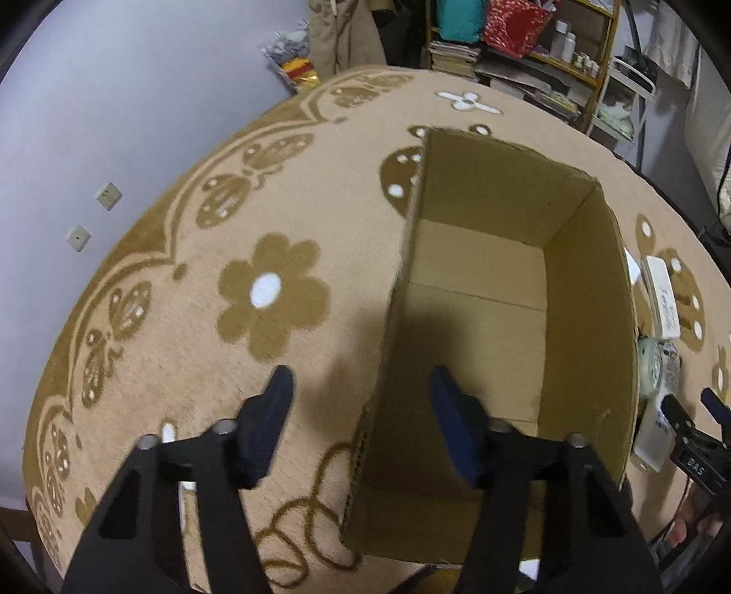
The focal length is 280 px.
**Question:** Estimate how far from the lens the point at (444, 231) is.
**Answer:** 249 millimeters.

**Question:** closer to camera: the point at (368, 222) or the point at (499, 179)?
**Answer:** The point at (499, 179).

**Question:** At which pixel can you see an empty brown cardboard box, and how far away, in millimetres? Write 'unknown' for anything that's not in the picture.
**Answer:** (590, 293), 150 millimeters

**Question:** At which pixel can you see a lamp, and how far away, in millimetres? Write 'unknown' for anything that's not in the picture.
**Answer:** unknown

